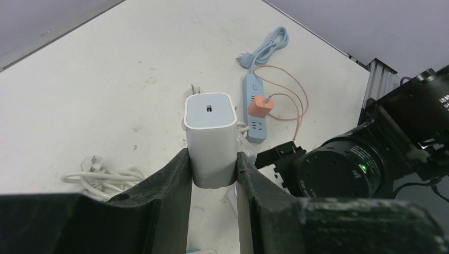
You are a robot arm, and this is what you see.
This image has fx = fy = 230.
Edge to edge, the white charger block seen at (210, 133) spans 2.5 cm.
Tip to tip, the white charger block seen at (210, 133) measures about 5.5 cm.
Comparing the white charger block seen at (210, 133) with the light blue strip seen at (257, 134), the object at greater depth is the light blue strip.
